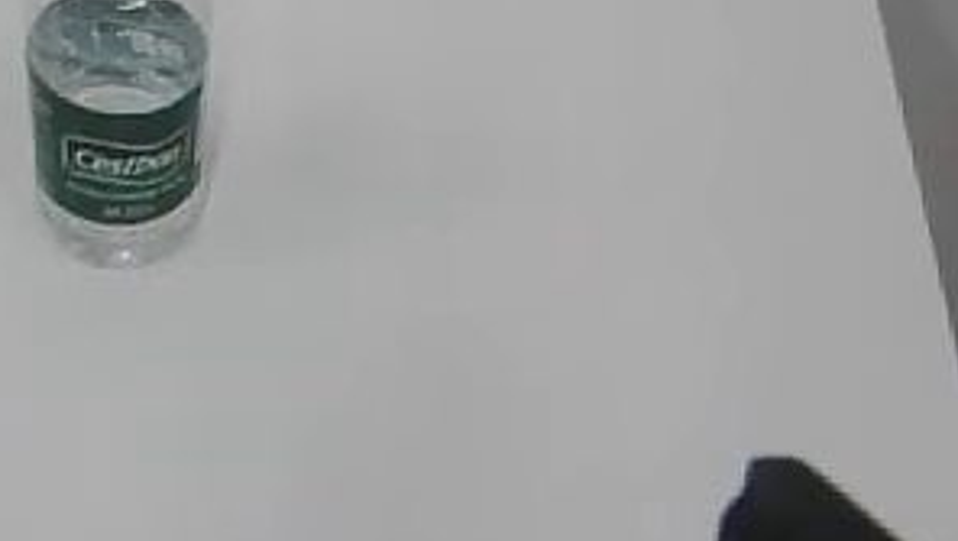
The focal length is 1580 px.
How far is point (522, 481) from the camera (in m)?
0.51
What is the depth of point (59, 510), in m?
0.49
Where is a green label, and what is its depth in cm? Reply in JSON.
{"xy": [118, 170], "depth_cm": 51.3}
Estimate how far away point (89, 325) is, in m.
0.53
